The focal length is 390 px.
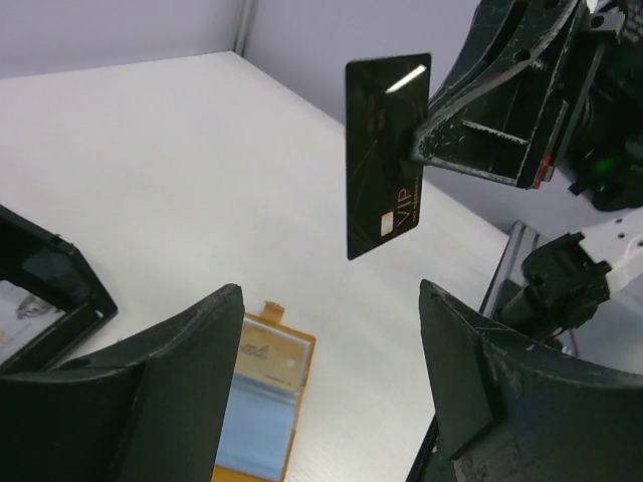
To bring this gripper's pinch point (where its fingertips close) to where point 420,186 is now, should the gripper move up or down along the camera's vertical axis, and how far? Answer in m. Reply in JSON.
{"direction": "up", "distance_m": 0.047}

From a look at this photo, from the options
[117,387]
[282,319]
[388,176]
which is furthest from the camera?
[282,319]

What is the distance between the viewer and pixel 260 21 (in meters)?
0.855

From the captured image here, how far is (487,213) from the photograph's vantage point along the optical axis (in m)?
0.798

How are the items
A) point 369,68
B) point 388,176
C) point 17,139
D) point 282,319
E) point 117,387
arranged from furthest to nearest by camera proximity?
point 17,139 → point 282,319 → point 388,176 → point 369,68 → point 117,387

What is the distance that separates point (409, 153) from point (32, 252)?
31.2 centimetres

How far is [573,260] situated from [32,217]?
583 mm

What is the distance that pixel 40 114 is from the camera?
0.514 metres

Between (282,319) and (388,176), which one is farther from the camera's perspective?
(282,319)

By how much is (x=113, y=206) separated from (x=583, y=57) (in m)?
0.458

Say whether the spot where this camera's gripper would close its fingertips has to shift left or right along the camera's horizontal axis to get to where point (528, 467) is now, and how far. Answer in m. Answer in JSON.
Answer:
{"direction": "right", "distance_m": 0.035}

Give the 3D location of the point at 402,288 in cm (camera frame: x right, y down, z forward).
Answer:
(10.1, 6.2, 52.1)

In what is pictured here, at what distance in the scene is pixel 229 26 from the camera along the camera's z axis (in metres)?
0.846

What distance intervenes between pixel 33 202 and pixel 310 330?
1.076 ft

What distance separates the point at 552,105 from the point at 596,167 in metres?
0.124

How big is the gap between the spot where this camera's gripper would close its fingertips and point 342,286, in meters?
0.338

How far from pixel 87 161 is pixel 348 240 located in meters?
0.450

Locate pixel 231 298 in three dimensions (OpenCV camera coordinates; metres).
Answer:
(-0.032, 0.019, 0.131)

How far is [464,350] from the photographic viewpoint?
96 mm

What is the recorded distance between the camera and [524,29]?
0.654 ft

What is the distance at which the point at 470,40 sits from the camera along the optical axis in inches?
8.52

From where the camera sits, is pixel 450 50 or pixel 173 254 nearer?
pixel 173 254

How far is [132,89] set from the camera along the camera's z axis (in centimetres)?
63.1

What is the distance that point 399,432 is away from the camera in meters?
0.378

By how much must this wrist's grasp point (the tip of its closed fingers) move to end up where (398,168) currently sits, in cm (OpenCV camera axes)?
(3.2, -5.3, 3.0)

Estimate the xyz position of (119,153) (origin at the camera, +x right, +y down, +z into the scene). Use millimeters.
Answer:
(-275, -117, 515)
